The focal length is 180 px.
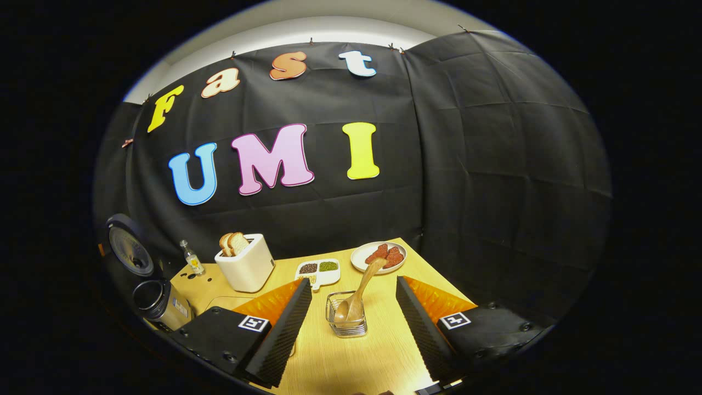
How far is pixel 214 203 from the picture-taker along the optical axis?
62.1 centimetres

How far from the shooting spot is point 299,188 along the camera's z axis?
74.6cm

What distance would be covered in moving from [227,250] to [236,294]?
0.613 ft

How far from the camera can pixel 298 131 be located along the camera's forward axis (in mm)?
703

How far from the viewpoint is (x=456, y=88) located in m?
0.67

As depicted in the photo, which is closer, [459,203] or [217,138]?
[217,138]

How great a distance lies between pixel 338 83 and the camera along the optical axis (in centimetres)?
73.6

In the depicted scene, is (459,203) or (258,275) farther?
(459,203)

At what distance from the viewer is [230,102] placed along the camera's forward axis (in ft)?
1.80

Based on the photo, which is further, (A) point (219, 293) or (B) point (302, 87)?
(B) point (302, 87)

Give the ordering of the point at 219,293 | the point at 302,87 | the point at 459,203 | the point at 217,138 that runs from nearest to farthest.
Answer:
the point at 219,293 → the point at 217,138 → the point at 302,87 → the point at 459,203

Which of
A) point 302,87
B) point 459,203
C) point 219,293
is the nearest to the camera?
point 219,293

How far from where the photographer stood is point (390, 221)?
3.065 feet

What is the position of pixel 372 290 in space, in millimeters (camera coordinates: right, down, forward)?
(55, 282, 435)

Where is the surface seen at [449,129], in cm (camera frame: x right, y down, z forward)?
(53.8, -45.6, 78.7)

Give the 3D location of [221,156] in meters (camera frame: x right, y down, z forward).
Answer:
(-0.588, -0.233, 0.599)

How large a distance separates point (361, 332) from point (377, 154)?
2.755 ft

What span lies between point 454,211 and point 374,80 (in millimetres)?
977

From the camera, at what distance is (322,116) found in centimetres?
73.6

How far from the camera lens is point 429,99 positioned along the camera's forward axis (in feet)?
2.75

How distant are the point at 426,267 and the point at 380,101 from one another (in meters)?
0.95

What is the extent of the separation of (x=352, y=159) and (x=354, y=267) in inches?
21.37

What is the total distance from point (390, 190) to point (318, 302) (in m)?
0.70
